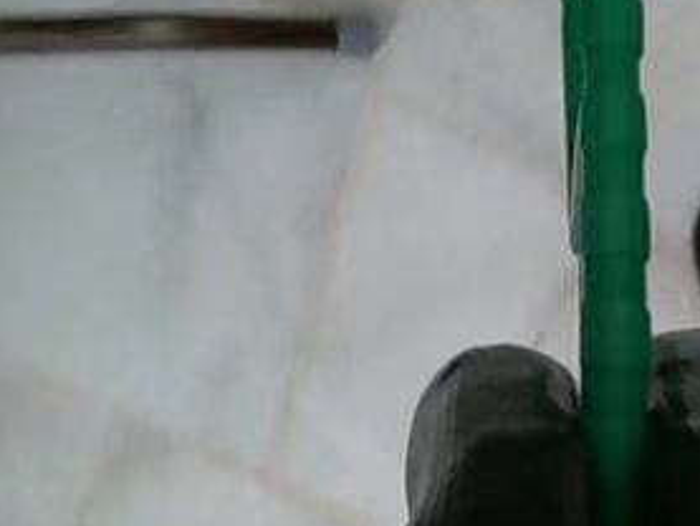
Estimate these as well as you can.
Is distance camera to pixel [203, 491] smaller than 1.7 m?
yes

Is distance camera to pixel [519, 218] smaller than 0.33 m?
no

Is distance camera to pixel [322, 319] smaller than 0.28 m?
no

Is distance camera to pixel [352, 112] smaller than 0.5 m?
no

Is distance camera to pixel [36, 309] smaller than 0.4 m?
no

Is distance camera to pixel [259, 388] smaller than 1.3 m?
yes

